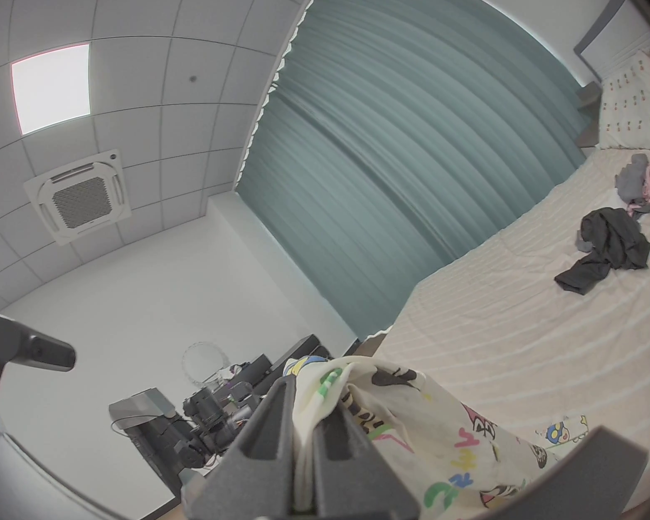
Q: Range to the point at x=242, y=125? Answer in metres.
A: 2.232
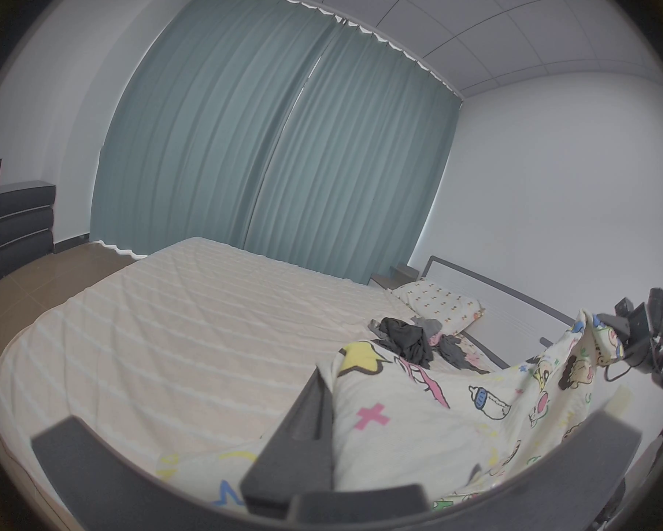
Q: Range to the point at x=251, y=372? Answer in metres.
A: 0.401
